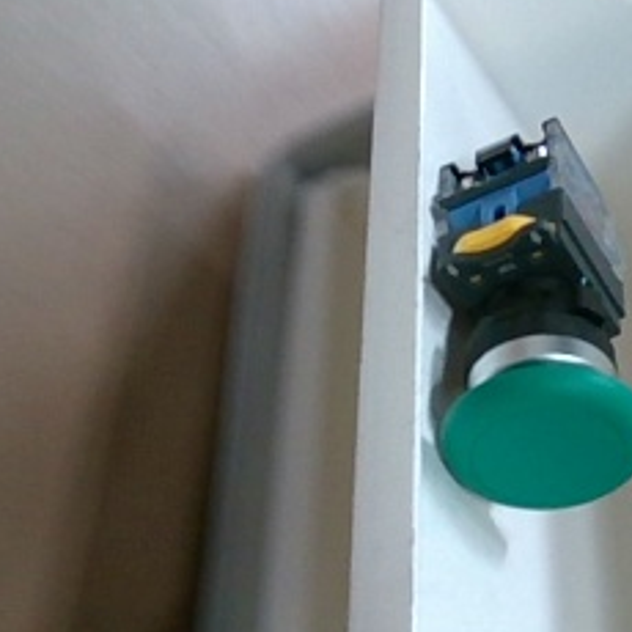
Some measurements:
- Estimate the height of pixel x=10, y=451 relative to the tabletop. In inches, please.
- 0 inches
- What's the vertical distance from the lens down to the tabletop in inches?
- 7 inches
